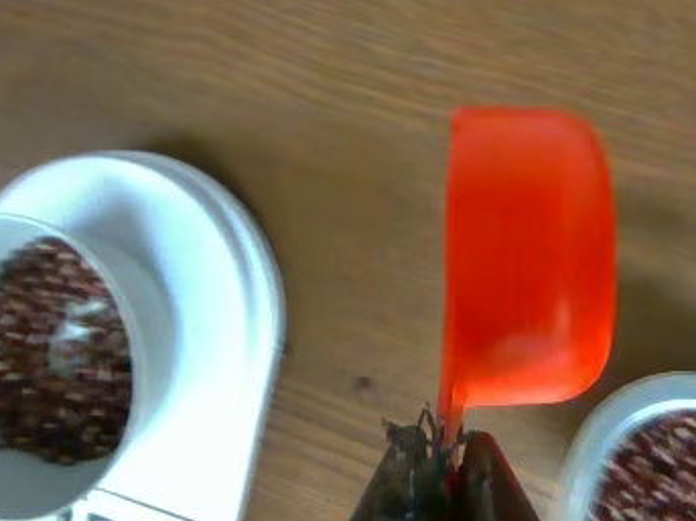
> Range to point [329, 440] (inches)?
13.1 in, roughly.
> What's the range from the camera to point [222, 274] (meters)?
0.299 m.
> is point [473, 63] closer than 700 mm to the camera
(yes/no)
yes
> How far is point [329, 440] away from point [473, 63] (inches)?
My estimate is 7.7 in.
